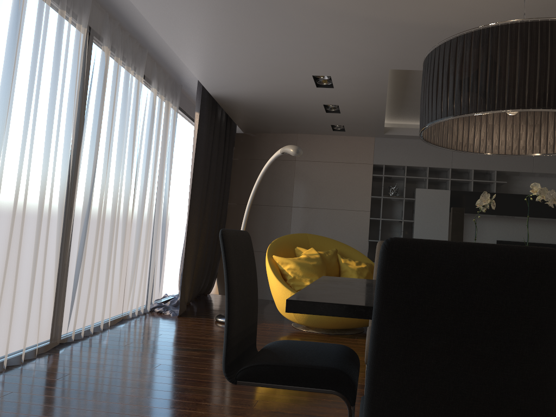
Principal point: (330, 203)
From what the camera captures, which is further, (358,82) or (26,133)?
(358,82)

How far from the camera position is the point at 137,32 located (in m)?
4.30

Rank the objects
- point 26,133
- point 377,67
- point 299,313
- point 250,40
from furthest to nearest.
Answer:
point 377,67 > point 250,40 > point 26,133 > point 299,313

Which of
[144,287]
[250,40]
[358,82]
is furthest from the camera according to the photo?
[144,287]

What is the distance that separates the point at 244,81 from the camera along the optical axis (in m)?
4.88

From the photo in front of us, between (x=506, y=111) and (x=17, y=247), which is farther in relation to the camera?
(x=17, y=247)

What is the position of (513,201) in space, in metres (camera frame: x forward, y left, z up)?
(6.80, -2.61, 0.03)

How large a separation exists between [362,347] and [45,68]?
3.30 meters

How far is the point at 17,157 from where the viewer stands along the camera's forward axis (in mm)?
2923

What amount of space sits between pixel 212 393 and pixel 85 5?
2934mm

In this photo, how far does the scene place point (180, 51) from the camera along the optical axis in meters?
4.19

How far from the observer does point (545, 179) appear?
715 cm

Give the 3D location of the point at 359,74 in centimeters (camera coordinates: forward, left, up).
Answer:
(446, -27, 120)

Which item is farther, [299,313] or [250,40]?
[250,40]

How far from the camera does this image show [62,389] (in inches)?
107

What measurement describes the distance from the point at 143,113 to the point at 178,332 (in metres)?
2.20

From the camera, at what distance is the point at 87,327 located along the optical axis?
3.98m

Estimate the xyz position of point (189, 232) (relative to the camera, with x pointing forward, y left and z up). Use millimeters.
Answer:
(5495, 1620, -333)

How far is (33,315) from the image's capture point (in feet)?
10.6

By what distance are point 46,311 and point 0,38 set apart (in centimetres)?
182

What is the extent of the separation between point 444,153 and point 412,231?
124 cm

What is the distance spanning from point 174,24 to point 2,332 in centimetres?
241

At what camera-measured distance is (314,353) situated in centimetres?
192
